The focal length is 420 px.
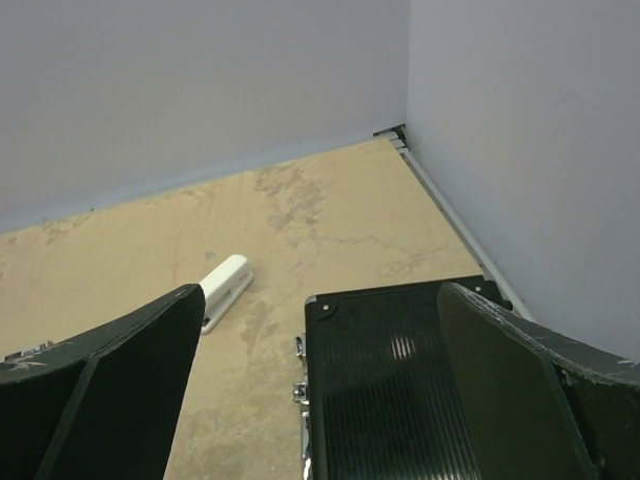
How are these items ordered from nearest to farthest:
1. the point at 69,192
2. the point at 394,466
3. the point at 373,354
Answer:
the point at 394,466 → the point at 373,354 → the point at 69,192

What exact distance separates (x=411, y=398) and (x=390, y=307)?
9.7cm

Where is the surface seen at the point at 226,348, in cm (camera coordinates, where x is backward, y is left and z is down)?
(-48.4, 11.0, 12.7)

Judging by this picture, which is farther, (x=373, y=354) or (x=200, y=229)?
(x=200, y=229)

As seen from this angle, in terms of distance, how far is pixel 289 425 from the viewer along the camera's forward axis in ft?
1.35

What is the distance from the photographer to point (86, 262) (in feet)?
2.02

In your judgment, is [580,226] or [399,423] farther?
[580,226]

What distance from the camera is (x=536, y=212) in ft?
1.52

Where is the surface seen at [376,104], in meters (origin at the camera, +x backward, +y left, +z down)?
(-0.737, -0.101, -0.242)

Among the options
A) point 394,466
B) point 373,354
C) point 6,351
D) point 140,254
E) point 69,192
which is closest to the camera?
point 394,466

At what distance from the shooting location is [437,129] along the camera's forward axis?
0.65 m

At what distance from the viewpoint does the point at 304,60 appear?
653 mm

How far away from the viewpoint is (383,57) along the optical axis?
2.236 ft

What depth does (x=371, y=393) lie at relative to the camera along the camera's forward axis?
36.1cm

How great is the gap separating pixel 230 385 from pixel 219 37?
1.576ft

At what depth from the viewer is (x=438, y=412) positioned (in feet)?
1.12

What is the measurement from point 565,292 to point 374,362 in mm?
235

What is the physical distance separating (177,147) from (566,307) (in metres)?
0.62

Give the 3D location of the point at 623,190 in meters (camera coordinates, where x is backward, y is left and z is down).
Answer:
(-0.344, -0.257, -0.042)

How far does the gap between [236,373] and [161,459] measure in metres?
0.36

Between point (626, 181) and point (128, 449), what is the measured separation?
0.40 meters

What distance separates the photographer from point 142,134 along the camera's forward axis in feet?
2.19

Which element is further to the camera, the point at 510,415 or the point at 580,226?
the point at 580,226
